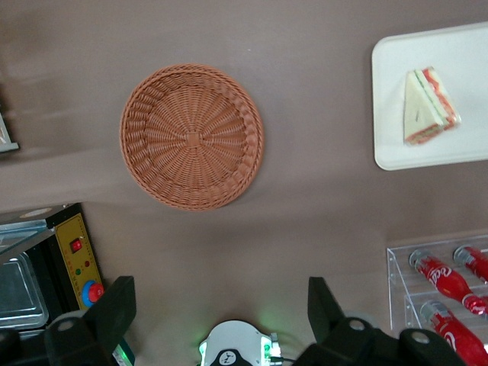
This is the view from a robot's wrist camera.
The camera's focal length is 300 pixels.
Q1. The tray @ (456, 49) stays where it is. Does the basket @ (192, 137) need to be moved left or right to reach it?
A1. right

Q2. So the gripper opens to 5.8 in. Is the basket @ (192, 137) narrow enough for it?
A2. Nope

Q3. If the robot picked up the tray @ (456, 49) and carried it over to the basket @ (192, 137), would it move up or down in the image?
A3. down

